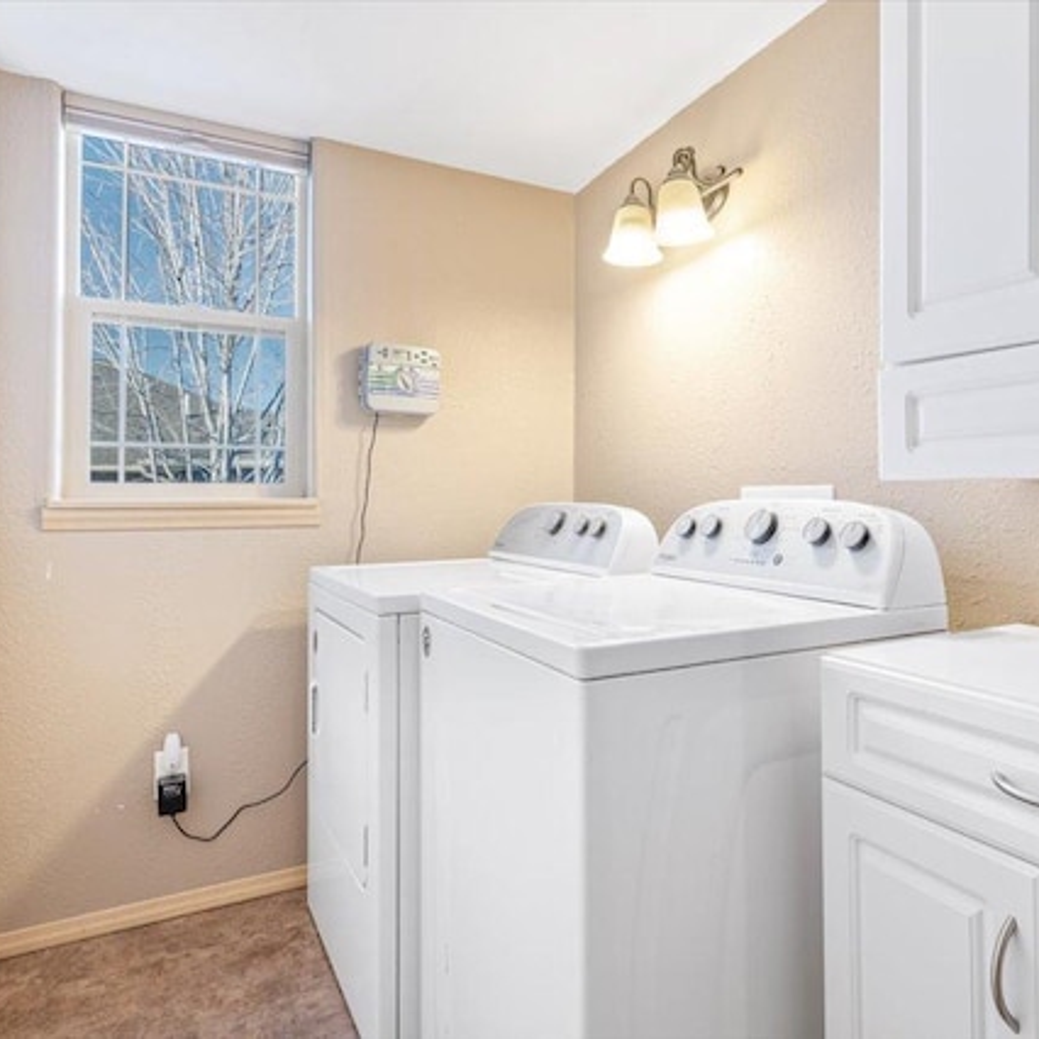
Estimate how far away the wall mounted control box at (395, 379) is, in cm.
237.9
